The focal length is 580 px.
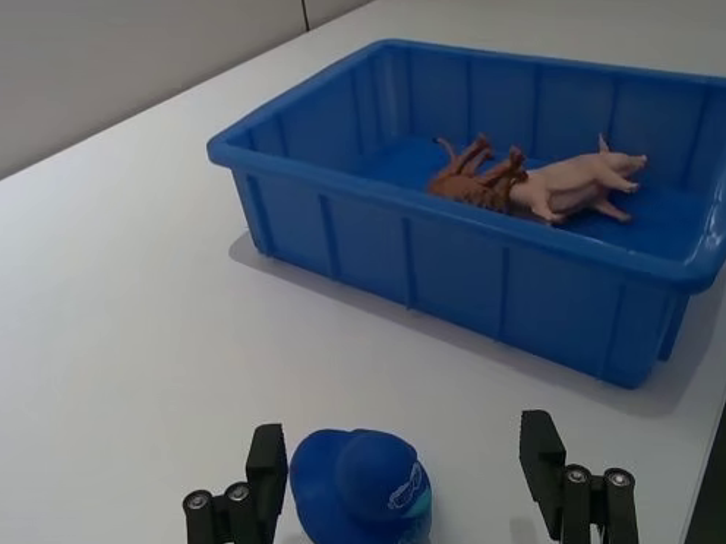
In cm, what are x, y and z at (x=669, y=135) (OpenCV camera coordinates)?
(17.3, -7.7, 31.8)

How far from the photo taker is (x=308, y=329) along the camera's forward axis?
0.286 meters

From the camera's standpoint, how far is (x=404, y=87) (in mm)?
401

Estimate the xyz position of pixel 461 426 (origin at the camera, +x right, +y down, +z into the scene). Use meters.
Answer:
(0.040, 0.062, 0.235)

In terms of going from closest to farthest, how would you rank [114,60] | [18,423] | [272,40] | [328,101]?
[18,423] → [328,101] → [114,60] → [272,40]

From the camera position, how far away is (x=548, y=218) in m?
0.291

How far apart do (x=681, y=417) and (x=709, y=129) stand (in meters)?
0.168

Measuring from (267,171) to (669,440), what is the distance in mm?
205

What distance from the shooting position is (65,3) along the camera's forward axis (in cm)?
44.5

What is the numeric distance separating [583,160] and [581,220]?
3.4cm

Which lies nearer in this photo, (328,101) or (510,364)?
(510,364)

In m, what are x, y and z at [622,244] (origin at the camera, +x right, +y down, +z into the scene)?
(0.138, -0.014, 0.303)

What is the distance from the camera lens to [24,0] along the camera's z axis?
422 mm

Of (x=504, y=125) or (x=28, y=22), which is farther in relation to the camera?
(x=28, y=22)

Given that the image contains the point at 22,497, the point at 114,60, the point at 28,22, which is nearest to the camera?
the point at 22,497

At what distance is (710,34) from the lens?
20.64 inches

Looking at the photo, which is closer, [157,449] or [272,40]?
[157,449]

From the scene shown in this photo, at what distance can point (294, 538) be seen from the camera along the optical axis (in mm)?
206

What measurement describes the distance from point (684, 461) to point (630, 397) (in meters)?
0.031

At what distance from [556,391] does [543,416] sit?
0.225 ft

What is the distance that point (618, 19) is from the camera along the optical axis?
0.585 metres

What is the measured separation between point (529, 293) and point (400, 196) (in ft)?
0.217

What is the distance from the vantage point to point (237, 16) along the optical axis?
0.587m
